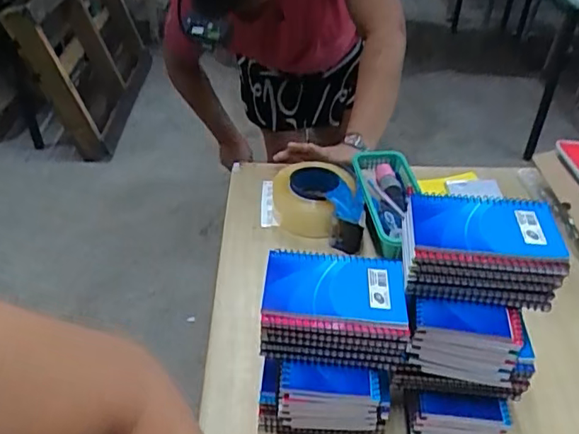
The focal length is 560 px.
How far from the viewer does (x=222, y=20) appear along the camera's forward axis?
3.184 feet

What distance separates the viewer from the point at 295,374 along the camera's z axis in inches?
20.42

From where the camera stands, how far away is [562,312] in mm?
722

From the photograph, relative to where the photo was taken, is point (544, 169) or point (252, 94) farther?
point (252, 94)

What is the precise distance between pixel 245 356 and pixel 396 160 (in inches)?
18.22

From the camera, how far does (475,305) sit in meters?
0.522

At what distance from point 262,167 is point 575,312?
1.839 feet

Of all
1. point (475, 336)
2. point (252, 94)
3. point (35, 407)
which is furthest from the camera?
point (252, 94)

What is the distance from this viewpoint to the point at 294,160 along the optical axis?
1.005 m

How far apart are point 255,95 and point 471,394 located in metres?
1.320

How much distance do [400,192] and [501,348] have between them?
1.467 feet

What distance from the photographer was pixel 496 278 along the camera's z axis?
497 mm

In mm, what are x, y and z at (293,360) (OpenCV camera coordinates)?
(4, 135, 532)

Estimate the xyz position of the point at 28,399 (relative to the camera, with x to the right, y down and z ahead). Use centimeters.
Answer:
(-12.2, 8.6, 26.4)

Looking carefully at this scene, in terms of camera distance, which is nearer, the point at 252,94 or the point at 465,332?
the point at 465,332

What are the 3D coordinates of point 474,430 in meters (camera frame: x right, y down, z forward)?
(0.187, 0.216, 0.569)

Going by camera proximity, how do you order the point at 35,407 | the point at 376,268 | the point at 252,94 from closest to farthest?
the point at 35,407
the point at 376,268
the point at 252,94

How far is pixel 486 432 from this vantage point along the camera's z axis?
0.567m

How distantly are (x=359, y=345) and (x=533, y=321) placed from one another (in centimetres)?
29.9

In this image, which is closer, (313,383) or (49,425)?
(49,425)

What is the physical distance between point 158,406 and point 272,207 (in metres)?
0.624

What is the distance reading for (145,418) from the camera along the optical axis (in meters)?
0.310

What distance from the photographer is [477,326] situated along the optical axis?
491 mm
